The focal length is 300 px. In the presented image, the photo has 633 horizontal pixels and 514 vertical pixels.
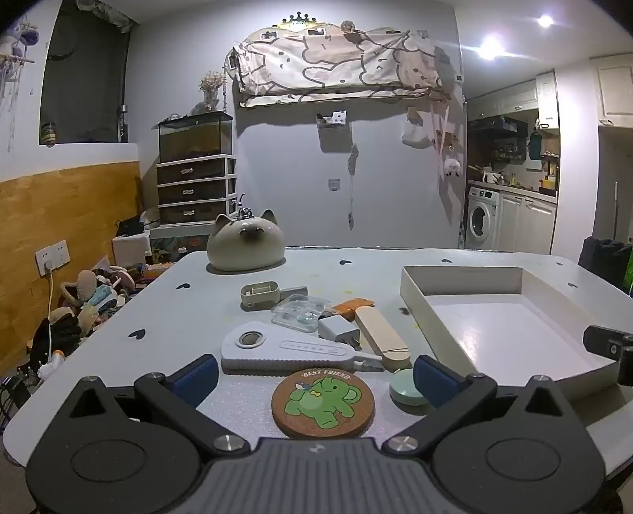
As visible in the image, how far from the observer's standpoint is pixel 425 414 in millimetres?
258

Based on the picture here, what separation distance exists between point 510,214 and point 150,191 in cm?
293.5

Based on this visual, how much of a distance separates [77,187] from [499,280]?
4.659ft

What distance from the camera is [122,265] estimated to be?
3.776 feet

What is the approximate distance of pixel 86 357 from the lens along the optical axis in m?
0.321

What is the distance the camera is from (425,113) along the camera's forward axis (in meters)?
1.181

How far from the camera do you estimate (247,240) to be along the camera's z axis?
60.9 centimetres

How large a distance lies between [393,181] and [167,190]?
1.056 metres

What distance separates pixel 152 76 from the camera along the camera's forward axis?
1.094 meters

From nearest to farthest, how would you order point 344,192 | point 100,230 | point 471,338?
1. point 471,338
2. point 100,230
3. point 344,192

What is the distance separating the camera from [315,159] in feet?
4.310

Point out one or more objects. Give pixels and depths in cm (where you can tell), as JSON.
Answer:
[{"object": "round cork coaster", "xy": [323, 403], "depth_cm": 26.8}, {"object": "cat-shaped ceramic pot", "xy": [245, 245], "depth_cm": 60.9}, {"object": "white charger plug", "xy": [338, 330], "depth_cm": 36.4}, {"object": "small green disc", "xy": [406, 390], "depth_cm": 27.1}, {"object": "beige holder", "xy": [261, 295], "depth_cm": 46.9}, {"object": "clear plastic case", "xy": [301, 312]}]

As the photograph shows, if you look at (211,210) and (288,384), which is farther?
(211,210)

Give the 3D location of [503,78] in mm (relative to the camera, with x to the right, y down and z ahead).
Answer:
(1737, -1943, 1793)

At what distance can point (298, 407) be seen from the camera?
0.263 metres

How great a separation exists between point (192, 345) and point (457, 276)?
0.459 metres

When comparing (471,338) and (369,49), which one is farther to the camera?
(369,49)

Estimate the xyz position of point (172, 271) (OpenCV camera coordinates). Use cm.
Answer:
(-33.9, -4.0, 64.2)
